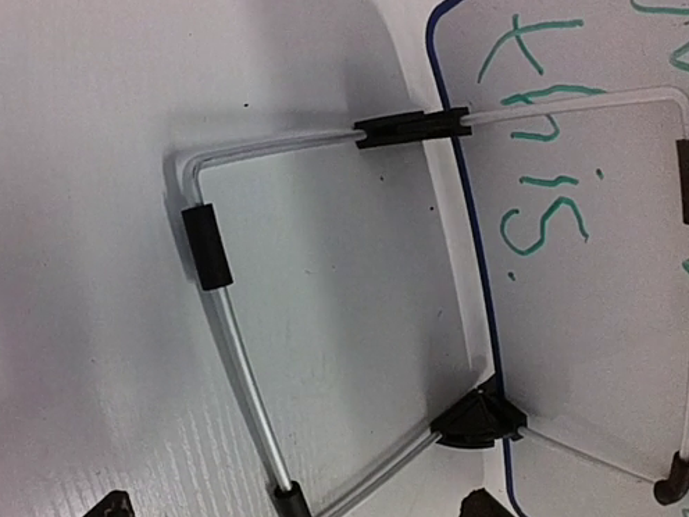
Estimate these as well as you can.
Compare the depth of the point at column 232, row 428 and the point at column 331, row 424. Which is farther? The point at column 331, row 424
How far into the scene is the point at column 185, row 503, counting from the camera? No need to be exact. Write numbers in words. Fourteen centimetres
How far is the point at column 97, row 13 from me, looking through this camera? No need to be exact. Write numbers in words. Thirteen centimetres
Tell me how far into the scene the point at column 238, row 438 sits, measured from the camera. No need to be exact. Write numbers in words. Sixteen centimetres
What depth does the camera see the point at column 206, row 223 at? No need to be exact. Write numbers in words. Fourteen centimetres
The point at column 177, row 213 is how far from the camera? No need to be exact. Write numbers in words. Fifteen centimetres
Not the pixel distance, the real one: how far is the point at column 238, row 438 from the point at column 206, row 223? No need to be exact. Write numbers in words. Eight centimetres
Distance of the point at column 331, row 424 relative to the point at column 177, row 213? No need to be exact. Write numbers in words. Ten centimetres
